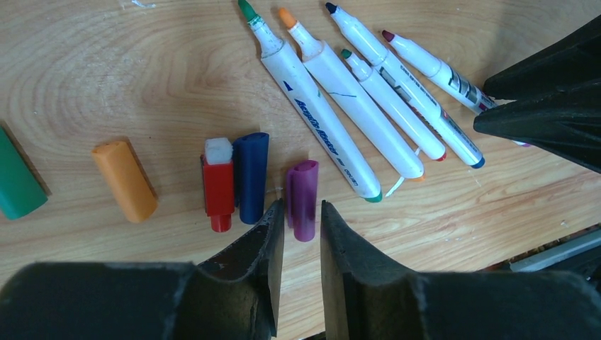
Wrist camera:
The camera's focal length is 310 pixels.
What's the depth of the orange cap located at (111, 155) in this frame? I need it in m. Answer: Close to 0.108 m.
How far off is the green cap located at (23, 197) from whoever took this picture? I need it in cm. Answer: Maybe 10.4 cm.
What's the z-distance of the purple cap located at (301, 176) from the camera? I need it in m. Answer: Roughly 0.138 m.
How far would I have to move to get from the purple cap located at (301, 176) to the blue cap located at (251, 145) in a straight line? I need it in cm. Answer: About 2.8 cm.
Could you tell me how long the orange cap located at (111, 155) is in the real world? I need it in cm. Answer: I'd say 3.1 cm.
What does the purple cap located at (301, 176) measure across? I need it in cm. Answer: Around 1.4 cm across.
